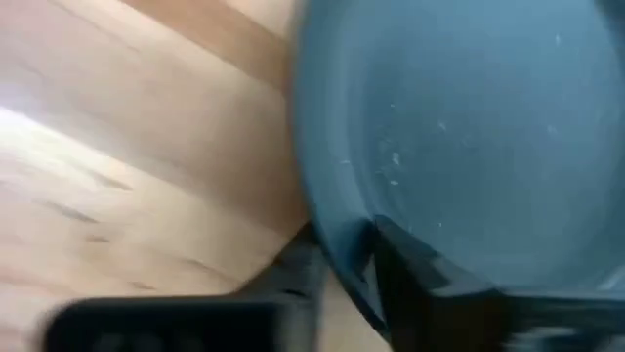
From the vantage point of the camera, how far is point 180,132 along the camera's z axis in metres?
0.105

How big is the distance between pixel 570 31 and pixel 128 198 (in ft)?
0.646

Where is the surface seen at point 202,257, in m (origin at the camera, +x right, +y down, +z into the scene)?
(-0.039, 0.027, 0.108)

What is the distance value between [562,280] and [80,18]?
8.12 inches

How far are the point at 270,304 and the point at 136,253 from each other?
87 mm

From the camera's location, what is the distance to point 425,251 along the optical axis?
0.254 feet

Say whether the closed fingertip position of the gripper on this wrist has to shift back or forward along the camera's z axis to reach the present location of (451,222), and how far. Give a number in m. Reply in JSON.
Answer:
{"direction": "forward", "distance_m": 0.021}

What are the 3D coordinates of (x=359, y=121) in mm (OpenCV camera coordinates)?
(16, -21, 121)

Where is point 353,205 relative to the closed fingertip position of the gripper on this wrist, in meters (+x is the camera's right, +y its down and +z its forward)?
(0.002, -0.009, 0.001)

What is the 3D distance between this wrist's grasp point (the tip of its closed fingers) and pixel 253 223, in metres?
0.033

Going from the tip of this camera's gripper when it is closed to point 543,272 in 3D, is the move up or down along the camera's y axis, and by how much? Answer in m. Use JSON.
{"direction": "down", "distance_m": 0.023}

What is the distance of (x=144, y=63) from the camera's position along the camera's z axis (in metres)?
0.101

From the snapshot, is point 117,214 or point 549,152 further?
point 549,152

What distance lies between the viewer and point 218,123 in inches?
4.24

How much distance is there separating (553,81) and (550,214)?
0.061 meters

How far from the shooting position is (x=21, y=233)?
0.094 m

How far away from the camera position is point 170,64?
0.339 feet

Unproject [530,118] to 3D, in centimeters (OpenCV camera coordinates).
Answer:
(9.6, -2.6, 14.2)

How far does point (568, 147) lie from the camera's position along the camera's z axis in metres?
0.147

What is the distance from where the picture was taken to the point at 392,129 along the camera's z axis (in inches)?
4.96

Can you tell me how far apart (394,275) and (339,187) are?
41 mm

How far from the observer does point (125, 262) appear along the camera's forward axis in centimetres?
10.2

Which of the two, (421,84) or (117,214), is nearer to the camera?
(117,214)

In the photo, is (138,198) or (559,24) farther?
(559,24)
